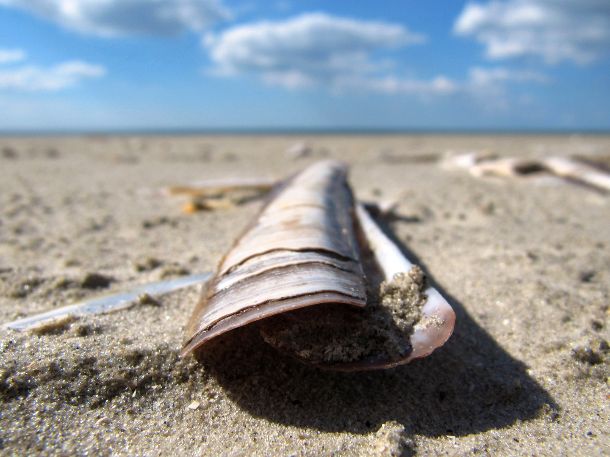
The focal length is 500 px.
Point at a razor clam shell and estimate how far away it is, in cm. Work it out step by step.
Pixel: (286, 257)
Edge pixels: (182, 354), (350, 196)
Size in pixels = √((350 - 182)² + (354 - 196)²) = 231 px
Real size ≈ 3.1 cm
Distance from the camera = focal length × real size / size in pixels = 500 × 3.1 / 231 = 6.7 cm
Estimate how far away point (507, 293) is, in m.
0.081
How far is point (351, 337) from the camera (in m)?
0.060
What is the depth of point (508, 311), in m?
0.076
